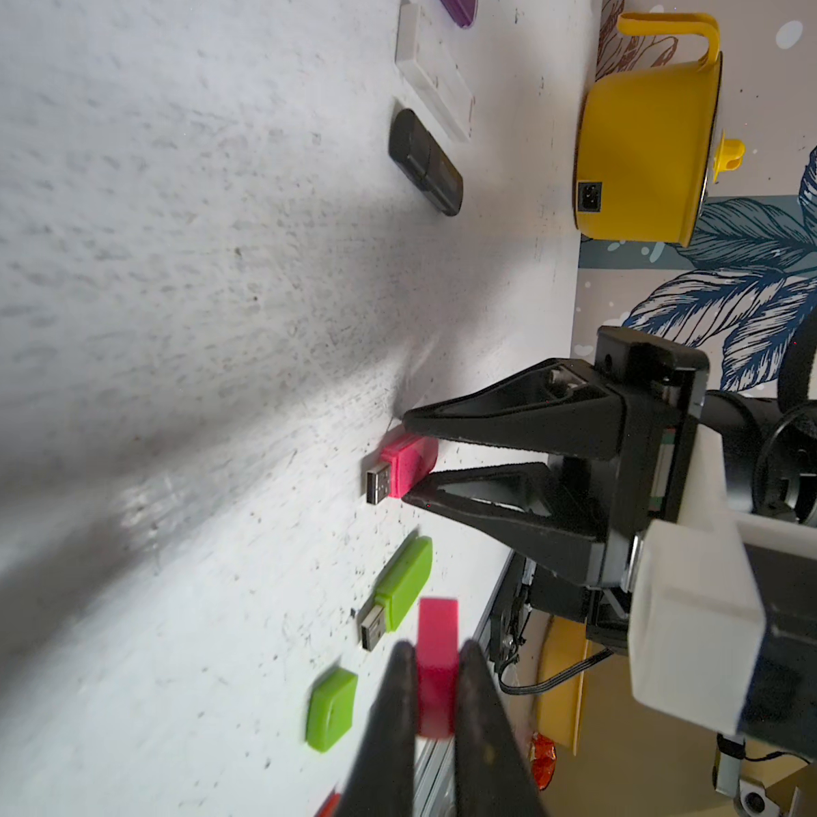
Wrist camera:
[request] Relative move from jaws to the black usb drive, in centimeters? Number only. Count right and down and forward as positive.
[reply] [-0.6, -8.7, 11.4]
